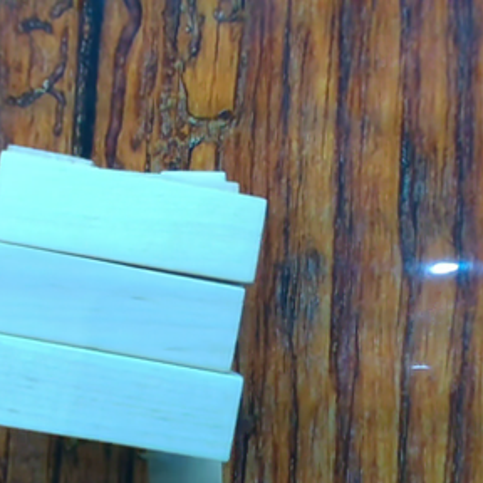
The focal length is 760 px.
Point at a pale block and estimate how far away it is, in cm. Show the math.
Position in the image: (52, 388)
Edge pixels: (94, 439), (109, 355)
Size in the image = √((109 − 94)² + (439 − 355)²) = 85 px
Physical size ≈ 2.4 cm
Distance = focal length × physical size ÷ size in the image = 760 × 2.4 ÷ 85 = 21.5 cm
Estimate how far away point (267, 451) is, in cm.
30.5
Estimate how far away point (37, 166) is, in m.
0.21
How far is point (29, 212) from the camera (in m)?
0.21
